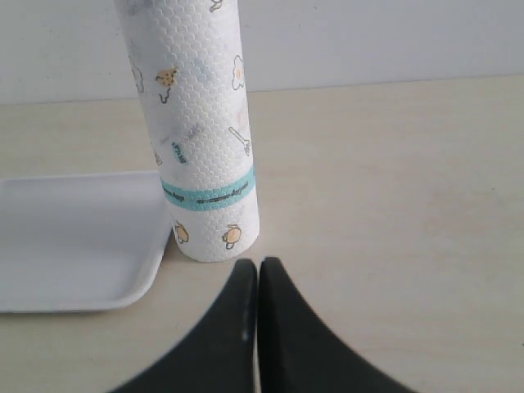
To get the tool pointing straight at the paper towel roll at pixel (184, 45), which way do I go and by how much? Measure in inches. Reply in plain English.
The move is 1.8 inches to the left and 2.5 inches up.
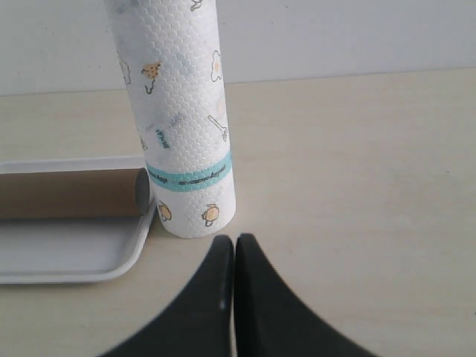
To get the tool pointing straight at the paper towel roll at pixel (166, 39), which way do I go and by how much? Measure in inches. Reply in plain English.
The move is 1.8 inches to the left and 2.5 inches up.
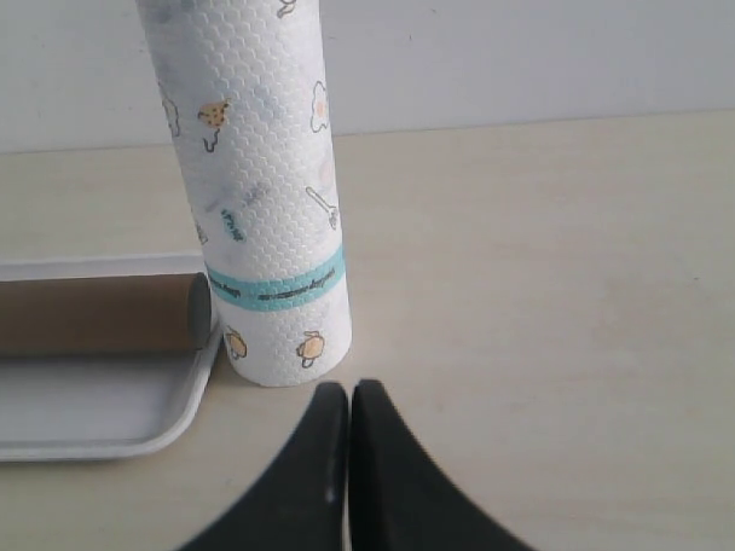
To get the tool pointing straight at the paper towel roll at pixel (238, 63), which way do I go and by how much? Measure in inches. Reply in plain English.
The move is 1.8 inches to the left and 2.5 inches up.
